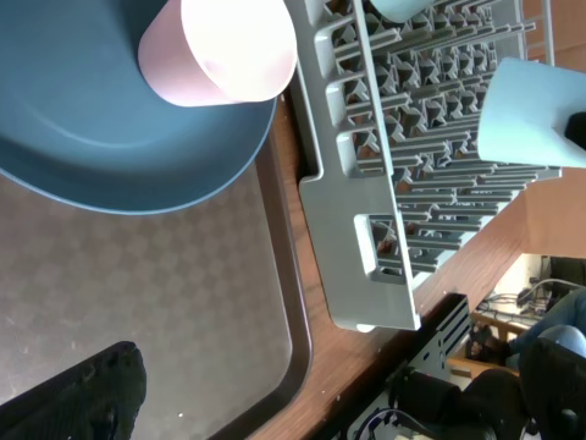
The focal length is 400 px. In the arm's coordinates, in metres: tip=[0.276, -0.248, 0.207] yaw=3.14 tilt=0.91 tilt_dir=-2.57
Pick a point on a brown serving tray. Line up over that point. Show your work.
Brown serving tray: pixel (66, 280)
Going straight down, the gripper lands at: (70, 271)
Error right in the picture: about -0.002 m
Error up in the picture: about -0.005 m
Picture right, in the arm's axes = (cos(yaw), sin(yaw)) = (cos(3.14), sin(3.14)) = (-1.000, 0.002)
Picture up, in the arm's axes = (-sin(yaw), cos(yaw)) = (-0.002, -1.000)
Move = error right * picture right + error up * picture up = -0.002 * (-1.000, 0.002) + (-0.005) * (-0.002, -1.000) = (0.002, 0.005) m
Goal = tip + move = (0.276, -0.248) + (0.002, 0.005) = (0.278, -0.243) m
Length of the move = sqrt(0.002^2 + 0.005^2) = 0.005 m
Lined up to begin with (within 0.02 m)? 0.005 < 0.02, so yes
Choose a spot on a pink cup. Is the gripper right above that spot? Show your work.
Pink cup: pixel (219, 43)
Going straight down, the gripper lands at: (70, 271)
Error right in the picture: about 0.047 m
Error up in the picture: about 0.127 m
Picture right, in the arm's axes = (cos(yaw), sin(yaw)) = (cos(3.14), sin(3.14)) = (-1.000, 0.002)
Picture up, in the arm's axes = (-sin(yaw), cos(yaw)) = (-0.002, -1.000)
Move = error right * picture right + error up * picture up = 0.047 * (-1.000, 0.002) + 0.127 * (-0.002, -1.000) = (-0.047, -0.127) m
Goal = tip + move = (0.276, -0.248) + (-0.047, -0.127) = (0.229, -0.375) m
Length of the move = sqrt((-0.047)^2 + (-0.127)^2) = 0.135 m
Lined up (within 0.02 m)? 0.135 >= 0.02, so no
